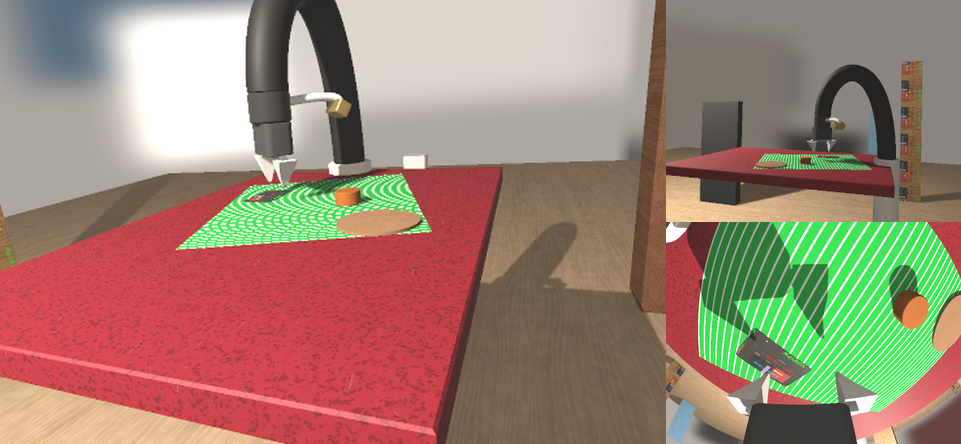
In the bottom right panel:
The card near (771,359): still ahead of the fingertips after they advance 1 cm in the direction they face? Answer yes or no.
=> yes
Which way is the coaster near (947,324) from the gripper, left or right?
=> right
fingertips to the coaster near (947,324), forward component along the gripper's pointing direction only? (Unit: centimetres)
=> 1.8
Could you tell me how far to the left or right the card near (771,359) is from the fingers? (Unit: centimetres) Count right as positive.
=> -3.8
